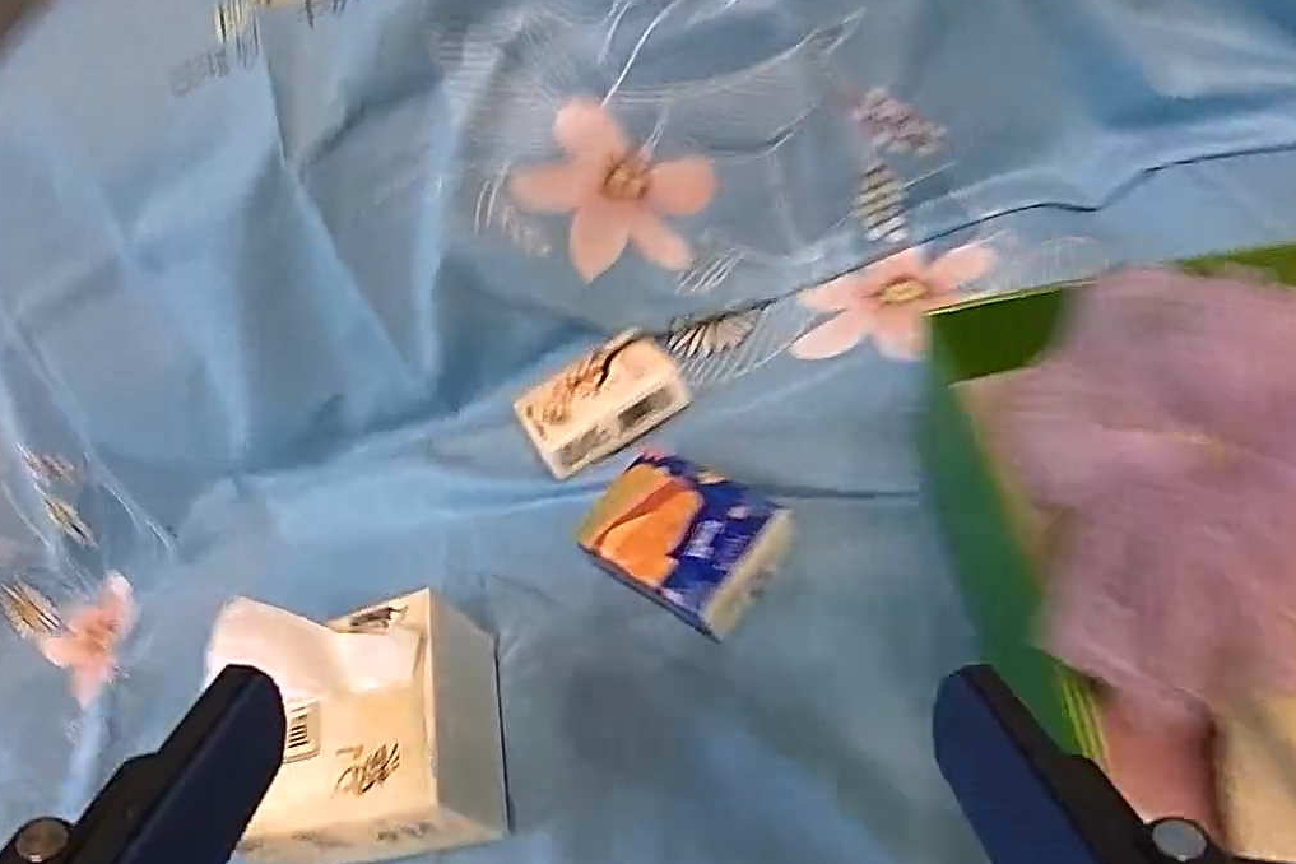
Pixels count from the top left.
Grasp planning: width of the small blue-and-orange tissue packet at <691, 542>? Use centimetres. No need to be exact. 7 cm
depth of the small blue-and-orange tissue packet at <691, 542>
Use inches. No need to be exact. 11 in
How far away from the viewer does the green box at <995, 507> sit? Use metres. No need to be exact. 0.19 m
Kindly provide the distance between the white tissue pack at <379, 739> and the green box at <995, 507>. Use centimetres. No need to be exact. 20 cm
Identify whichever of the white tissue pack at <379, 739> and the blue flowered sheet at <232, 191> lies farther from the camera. the blue flowered sheet
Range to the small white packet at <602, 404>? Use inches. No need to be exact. 14 in
